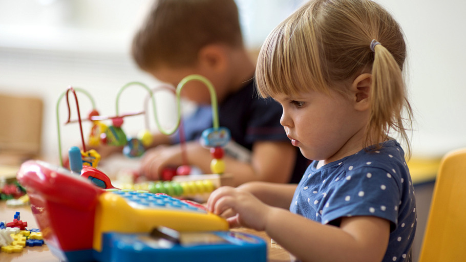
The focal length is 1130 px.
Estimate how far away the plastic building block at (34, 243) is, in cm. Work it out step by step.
Edges: (25, 242), (43, 243)
True size ≈ 2.4 cm
Size in the image = √((43 - 25)² + (243 - 242)²) = 18 px
Depth = focal length · true size / size in the image = 1130 · 2.4 / 18 = 150.7 cm
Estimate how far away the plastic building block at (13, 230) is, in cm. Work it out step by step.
Edges: (5, 230), (20, 230)
True size ≈ 2.1 cm
Size in the image = 20 - 5 = 15 px
Depth = focal length · true size / size in the image = 1130 · 2.1 / 15 = 158.2 cm
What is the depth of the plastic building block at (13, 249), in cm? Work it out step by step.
Edges: (1, 249), (23, 248)
True size ≈ 3.0 cm
Size in the image = √((23 - 1)² + (249 - 248)²) = 22 px
Depth = focal length · true size / size in the image = 1130 · 3.0 / 22 = 154.1 cm
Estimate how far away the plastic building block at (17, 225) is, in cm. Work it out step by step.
Edges: (7, 222), (26, 226)
True size ≈ 2.8 cm
Size in the image = √((26 - 7)² + (226 - 222)²) = 19 px
Depth = focal length · true size / size in the image = 1130 · 2.8 / 19 = 166.5 cm
